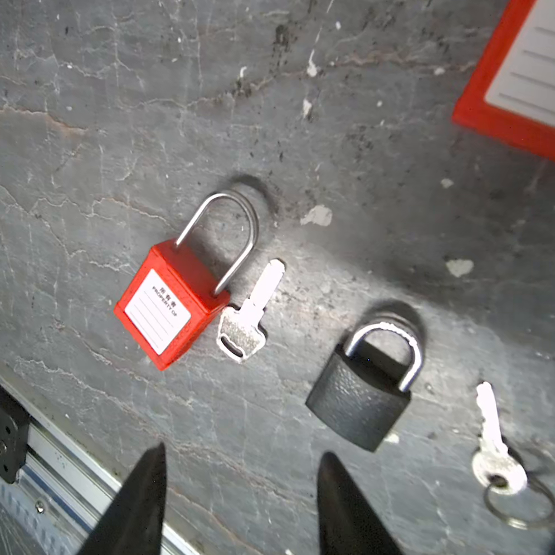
> Is the silver key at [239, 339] displaced by at most 1cm from the gripper's pointing axis? Format: JSON
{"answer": false}
> Picture the camera frozen in place: which way must the red plastic steel-shackled padlock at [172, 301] move to reach the horizontal centre of the image? Format: JSON
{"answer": "right"}
> i'm wondering: would 20cm forward take the fingertips past the silver key? Format: JSON
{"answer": true}
